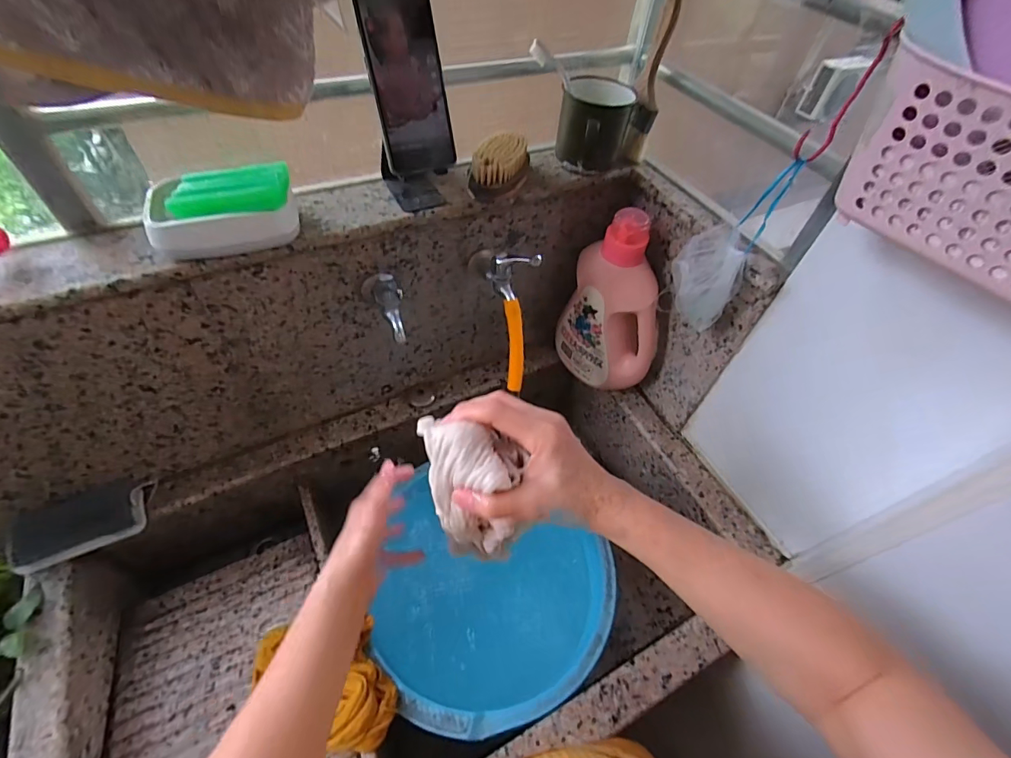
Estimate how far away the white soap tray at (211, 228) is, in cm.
46.2
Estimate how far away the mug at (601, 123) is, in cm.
59.7
